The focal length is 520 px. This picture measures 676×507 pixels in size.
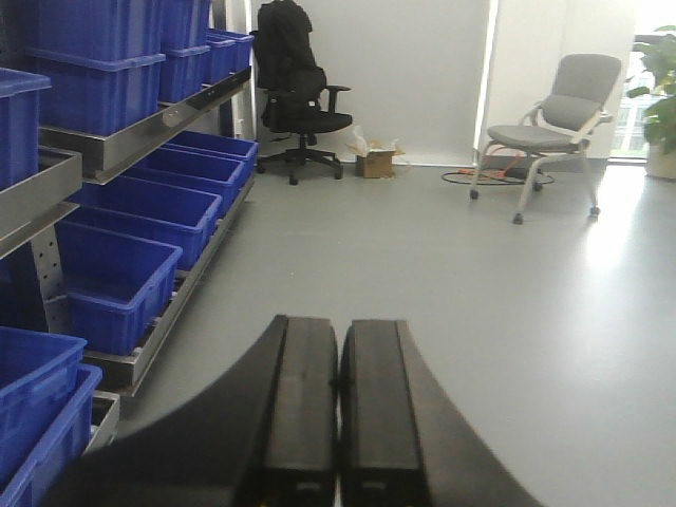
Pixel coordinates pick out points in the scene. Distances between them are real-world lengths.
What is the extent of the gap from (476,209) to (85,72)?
2.395 metres

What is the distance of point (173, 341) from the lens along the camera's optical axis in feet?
5.681

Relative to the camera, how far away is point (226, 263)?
7.577 ft

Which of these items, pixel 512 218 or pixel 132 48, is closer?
pixel 132 48

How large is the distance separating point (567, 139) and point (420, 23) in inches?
55.14

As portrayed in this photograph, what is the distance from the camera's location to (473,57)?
11.989 feet

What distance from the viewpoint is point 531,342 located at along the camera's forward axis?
1778mm

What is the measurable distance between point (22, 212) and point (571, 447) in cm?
135.0

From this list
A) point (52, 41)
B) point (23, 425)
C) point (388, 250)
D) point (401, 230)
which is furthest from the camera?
point (401, 230)

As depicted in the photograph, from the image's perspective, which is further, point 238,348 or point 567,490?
point 238,348

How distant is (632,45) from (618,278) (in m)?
2.137

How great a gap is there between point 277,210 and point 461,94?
1.698m

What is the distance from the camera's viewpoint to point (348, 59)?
146.18 inches

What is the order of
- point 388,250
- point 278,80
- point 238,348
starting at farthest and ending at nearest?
point 278,80
point 388,250
point 238,348

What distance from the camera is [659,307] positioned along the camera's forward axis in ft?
6.612

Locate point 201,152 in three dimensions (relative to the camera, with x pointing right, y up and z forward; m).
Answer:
(-0.612, 0.373, 2.532)

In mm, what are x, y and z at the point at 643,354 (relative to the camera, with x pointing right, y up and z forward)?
(1047, -415, 1730)

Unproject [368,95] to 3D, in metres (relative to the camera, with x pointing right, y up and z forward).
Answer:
(0.298, 0.972, 3.780)

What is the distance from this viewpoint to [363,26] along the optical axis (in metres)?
3.638

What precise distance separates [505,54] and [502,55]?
21 mm

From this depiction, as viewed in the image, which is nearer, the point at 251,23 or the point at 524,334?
the point at 524,334

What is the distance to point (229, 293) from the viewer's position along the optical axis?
2.059 metres

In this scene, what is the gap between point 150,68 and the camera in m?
1.298
